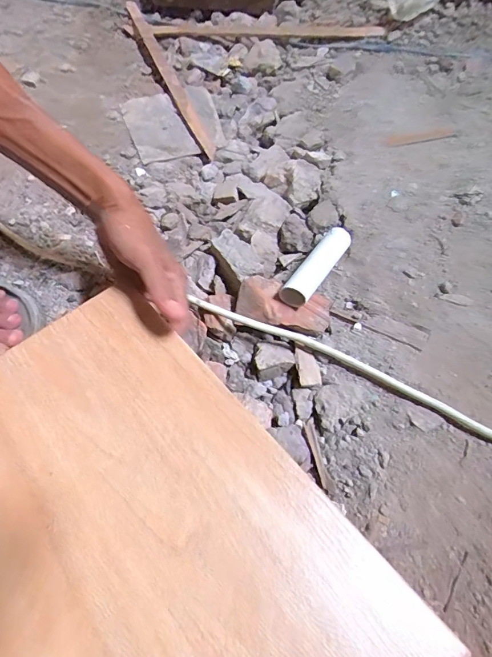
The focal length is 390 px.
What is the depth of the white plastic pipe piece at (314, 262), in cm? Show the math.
Opposite edges: (347, 231), (285, 305)
Actual span ~ 11.3 cm
Apparent span = sqrt((347 - 285)**2 + (305 - 231)**2) = 97 px
Depth = focal length * actual span / apparent span = 390 * 11.3 / 97 = 45.4 cm
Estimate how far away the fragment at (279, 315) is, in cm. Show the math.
Opposite edges: (238, 291), (329, 321)
Actual span ~ 11.2 cm
Apparent span = sqrt((329 - 238)**2 + (321 - 291)**2) = 96 px
Depth = focal length * actual span / apparent span = 390 * 11.2 / 96 = 45.5 cm
